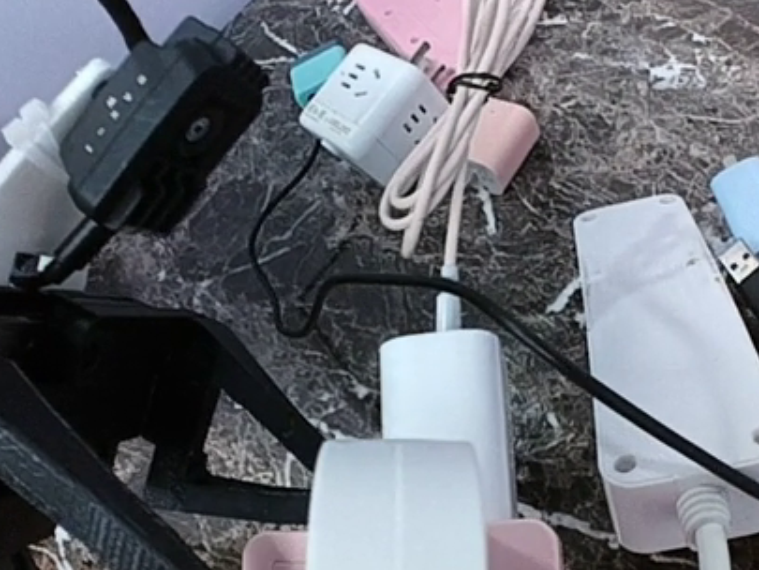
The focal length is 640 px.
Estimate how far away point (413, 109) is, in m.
0.319
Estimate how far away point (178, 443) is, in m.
0.195
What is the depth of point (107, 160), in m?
0.137
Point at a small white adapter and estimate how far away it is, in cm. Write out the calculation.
Location: (379, 102)
Edges: (338, 155), (411, 62)
Apparent span = √((411 − 338)² + (155 − 62)²) = 118 px
True span ≈ 6.1 cm
Distance from the camera = focal length × true span ÷ apparent span = 640 × 6.1 ÷ 118 = 33.1 cm
